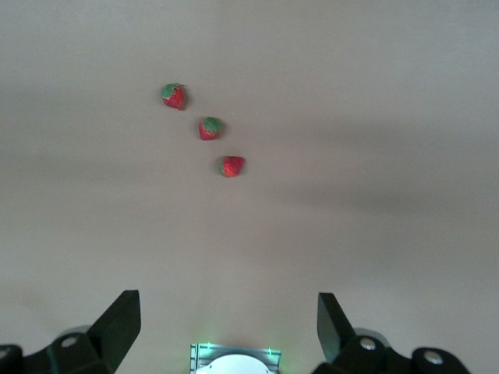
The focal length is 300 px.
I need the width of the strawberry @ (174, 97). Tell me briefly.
Something like 29mm.
